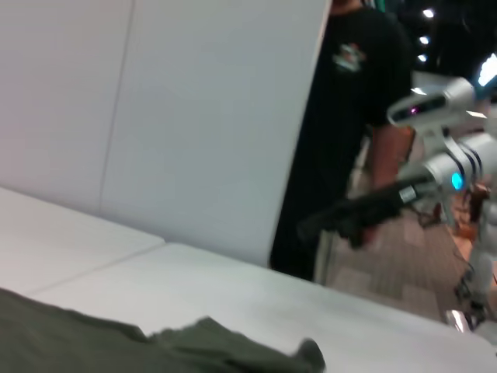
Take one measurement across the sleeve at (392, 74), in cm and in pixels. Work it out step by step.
Actual span ~ 8.0 cm
Opposite edges: (370, 72), (412, 76)
Apparent span = sqrt((412 - 370)**2 + (76 - 72)**2) = 42 px
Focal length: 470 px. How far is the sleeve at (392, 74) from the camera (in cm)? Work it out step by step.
Distance = focal length * actual span / apparent span = 470 * 8.0 / 42 = 89.5 cm
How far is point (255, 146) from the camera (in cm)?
91.1
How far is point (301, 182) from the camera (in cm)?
93.9
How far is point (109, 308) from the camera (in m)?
0.607
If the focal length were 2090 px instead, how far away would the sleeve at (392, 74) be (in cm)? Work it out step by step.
Distance = focal length * actual span / apparent span = 2090 * 8.0 / 42 = 398.1 cm
